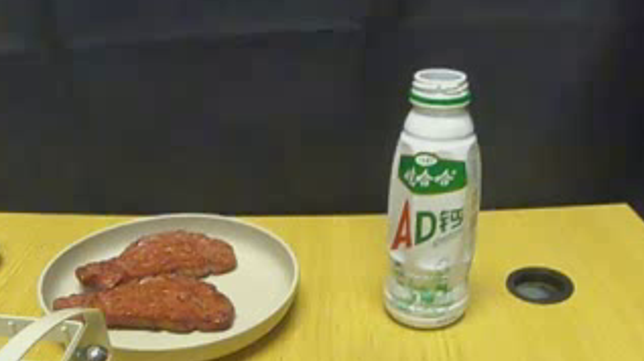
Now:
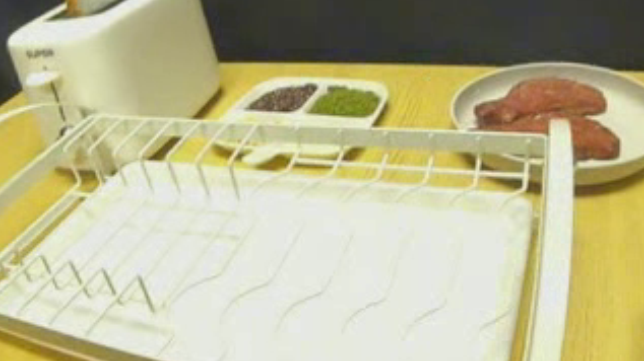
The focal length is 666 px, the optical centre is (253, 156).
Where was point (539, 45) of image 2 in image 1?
[186, 187]
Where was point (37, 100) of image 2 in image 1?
out of view
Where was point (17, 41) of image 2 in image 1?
out of view
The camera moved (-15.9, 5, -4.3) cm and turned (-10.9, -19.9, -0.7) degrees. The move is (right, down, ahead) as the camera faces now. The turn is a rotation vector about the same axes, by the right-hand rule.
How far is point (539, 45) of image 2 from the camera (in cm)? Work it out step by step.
Match in image 1: (186, 187)
Lens distortion: too large to triangulate
Estimated depth ≈ 66.7 cm
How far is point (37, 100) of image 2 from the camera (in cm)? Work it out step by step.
Match in image 1: out of view, so can't triangulate
Estimated depth ≈ 56.1 cm
